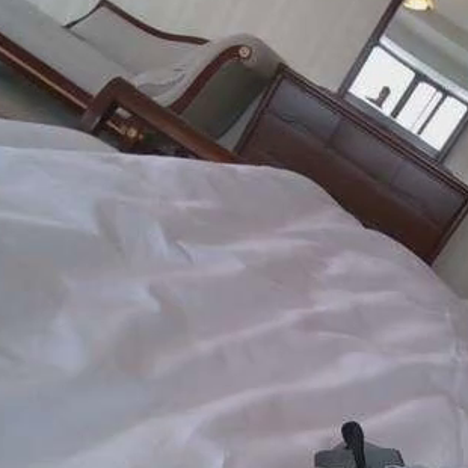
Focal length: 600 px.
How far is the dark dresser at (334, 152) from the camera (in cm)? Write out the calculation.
Physical size ≈ 111.9 cm
Opposite edges: (258, 109), (458, 223)
Apparent size = sqrt((458 - 258)^2 + (223 - 109)^2) = 230 px
Depth = focal length * physical size / apparent size = 600 * 111.9 / 230 = 291.9 cm
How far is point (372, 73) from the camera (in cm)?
319.6
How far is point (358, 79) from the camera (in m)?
3.210
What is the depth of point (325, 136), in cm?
289.0
